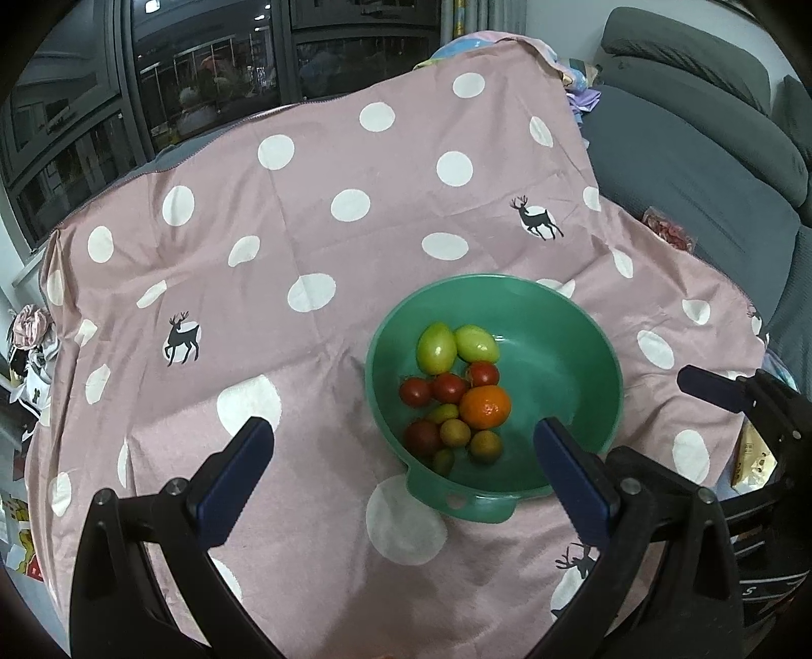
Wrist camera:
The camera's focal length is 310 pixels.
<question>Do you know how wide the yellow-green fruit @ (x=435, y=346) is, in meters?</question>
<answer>0.038 m</answer>
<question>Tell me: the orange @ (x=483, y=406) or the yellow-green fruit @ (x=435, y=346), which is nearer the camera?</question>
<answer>the orange</answer>
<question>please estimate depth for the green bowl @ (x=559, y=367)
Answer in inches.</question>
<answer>11.6 in</answer>
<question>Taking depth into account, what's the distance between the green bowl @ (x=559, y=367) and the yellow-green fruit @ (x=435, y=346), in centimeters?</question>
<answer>13.3 cm</answer>
